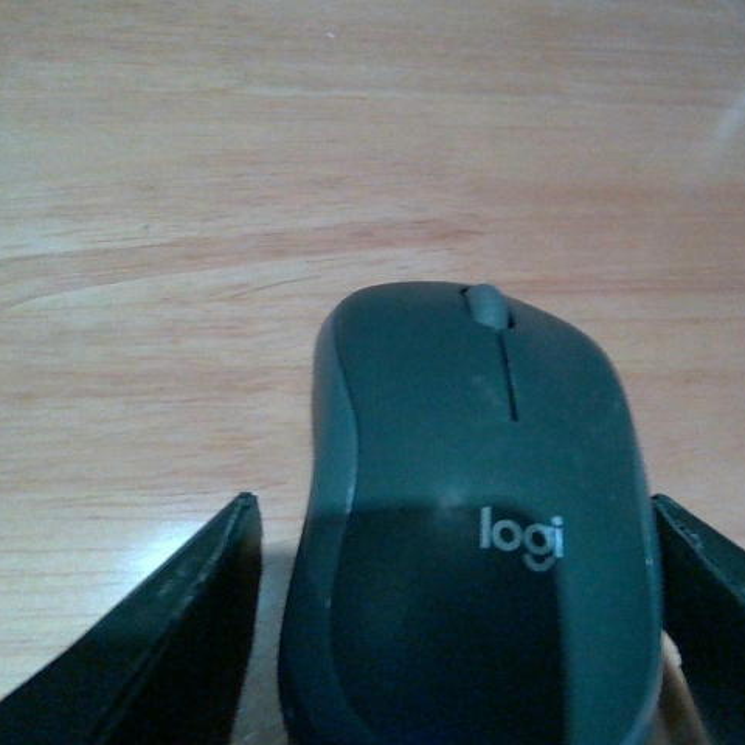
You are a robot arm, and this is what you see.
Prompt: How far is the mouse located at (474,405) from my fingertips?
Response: Approximately 2.0 cm.

